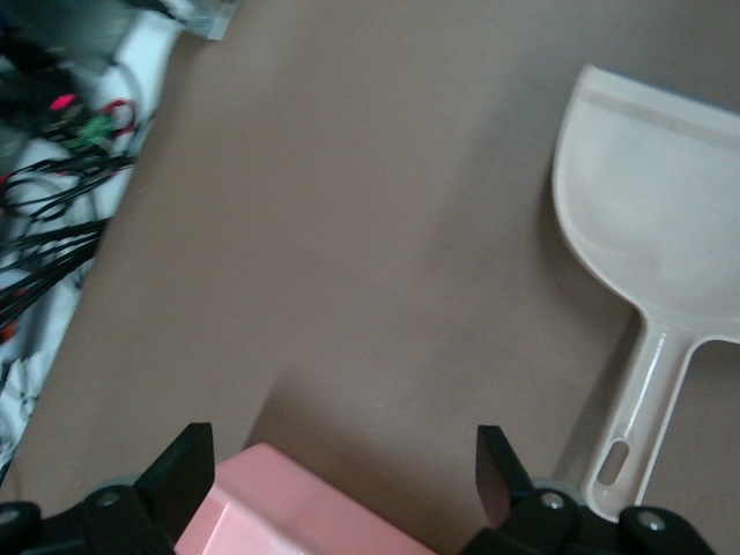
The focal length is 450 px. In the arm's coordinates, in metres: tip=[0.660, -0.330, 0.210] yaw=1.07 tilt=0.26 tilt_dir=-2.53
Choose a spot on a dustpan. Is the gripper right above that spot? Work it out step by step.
Dustpan: pixel (645, 170)
Spot straight below the gripper: (421, 362)
Gap right in the picture ≈ 0.171 m
Gap up in the picture ≈ 0.146 m
Picture right, in the arm's axes = (cos(yaw), sin(yaw)) = (cos(1.07), sin(1.07)) = (0.480, 0.877)
Picture up, in the arm's axes = (-sin(yaw), cos(yaw)) = (-0.877, 0.480)
Move = gap right * picture right + gap up * picture up = 0.171 * (0.480, 0.877) + 0.146 * (-0.877, 0.480) = (-0.046, 0.220) m
New position = tip + move = (0.660, -0.330) + (-0.046, 0.220) = (0.614, -0.110) m
Distance to move = sqrt((-0.046)^2 + 0.220^2) = 0.225 m
Lined up (within 0.02 m)? 0.225 >= 0.02, so no
